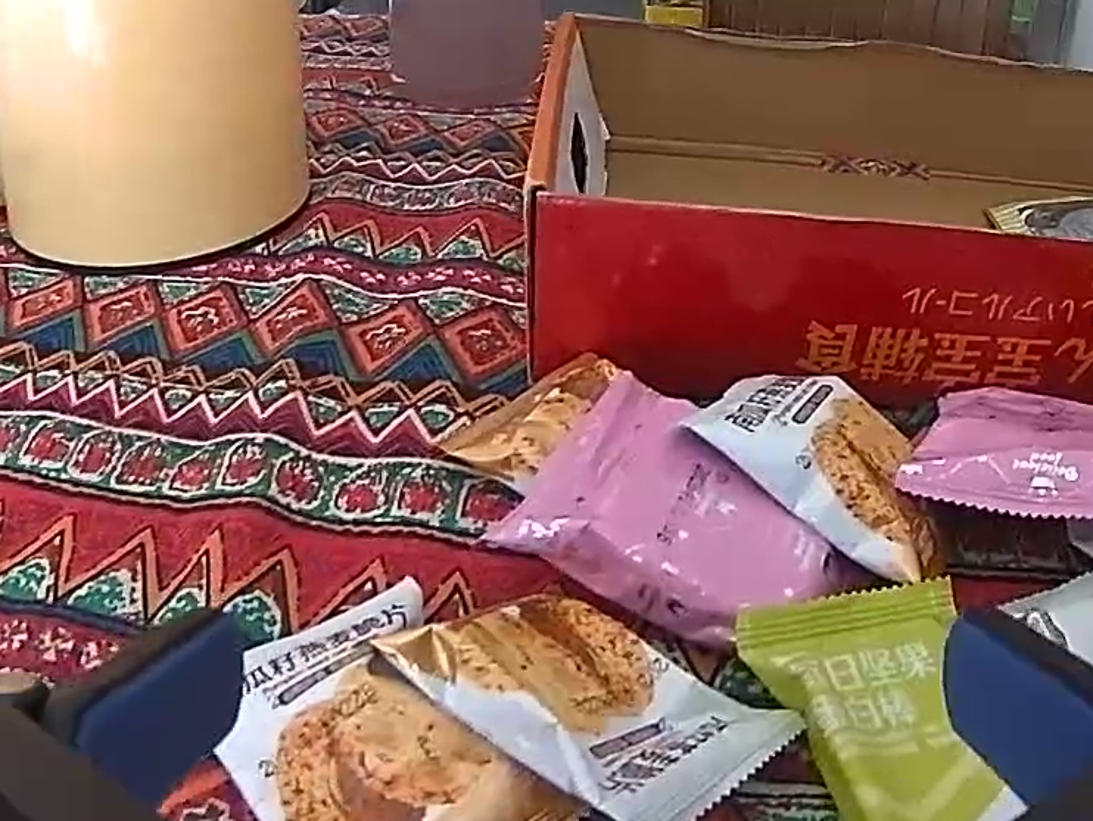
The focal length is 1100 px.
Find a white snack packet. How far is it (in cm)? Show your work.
Pixel: (802, 437)
Edges: (739, 383), (937, 545)
Apparent size = √((937 − 739)² + (545 − 383)²) = 256 px
Physical size ≈ 6.9 cm
Distance = focal length × physical size / apparent size = 1100 × 6.9 / 256 = 29.6 cm
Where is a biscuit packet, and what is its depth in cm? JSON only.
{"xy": [376, 796], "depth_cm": 20.8}
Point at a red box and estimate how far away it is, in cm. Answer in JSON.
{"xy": [818, 151], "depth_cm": 53.7}
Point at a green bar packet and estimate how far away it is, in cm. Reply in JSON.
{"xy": [859, 664], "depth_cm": 23.0}
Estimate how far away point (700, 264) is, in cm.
32.8
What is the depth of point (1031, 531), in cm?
30.7
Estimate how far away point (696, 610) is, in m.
0.25
